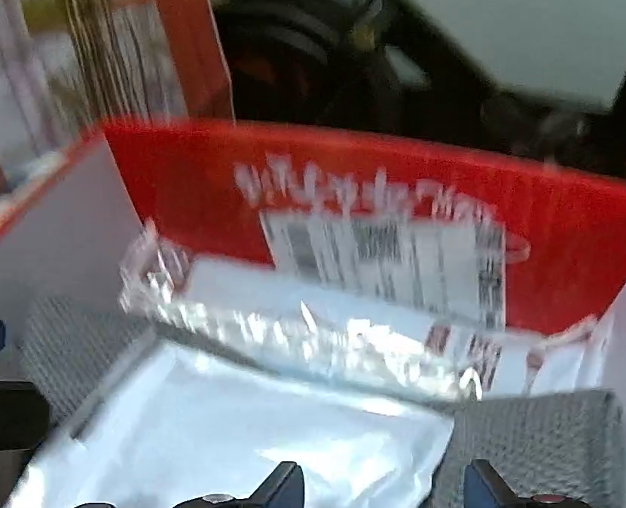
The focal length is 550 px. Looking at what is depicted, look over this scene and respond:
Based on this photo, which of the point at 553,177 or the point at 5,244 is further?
the point at 5,244

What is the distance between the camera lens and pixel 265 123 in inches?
38.25

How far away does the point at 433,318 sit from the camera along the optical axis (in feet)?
0.881

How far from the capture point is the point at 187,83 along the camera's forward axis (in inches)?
29.84

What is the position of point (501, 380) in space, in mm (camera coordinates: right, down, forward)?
(84, 56, 237)

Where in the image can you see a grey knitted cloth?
[545,447]

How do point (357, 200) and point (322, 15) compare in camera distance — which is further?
point (322, 15)

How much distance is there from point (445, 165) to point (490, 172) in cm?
1.9

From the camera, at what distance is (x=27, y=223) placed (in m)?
0.266

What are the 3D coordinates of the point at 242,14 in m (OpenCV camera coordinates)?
(-0.121, -0.389, 0.849)

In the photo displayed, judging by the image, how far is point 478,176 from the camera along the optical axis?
23.3cm

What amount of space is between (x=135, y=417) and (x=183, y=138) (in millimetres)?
152

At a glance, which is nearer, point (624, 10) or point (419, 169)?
point (419, 169)

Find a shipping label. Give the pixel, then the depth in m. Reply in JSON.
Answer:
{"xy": [387, 258], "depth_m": 0.280}

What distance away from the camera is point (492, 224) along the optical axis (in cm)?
24.4

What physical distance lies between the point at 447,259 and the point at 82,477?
0.187m

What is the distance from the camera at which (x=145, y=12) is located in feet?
2.144

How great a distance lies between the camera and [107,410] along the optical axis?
0.649 feet

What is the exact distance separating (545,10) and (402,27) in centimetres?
32.3
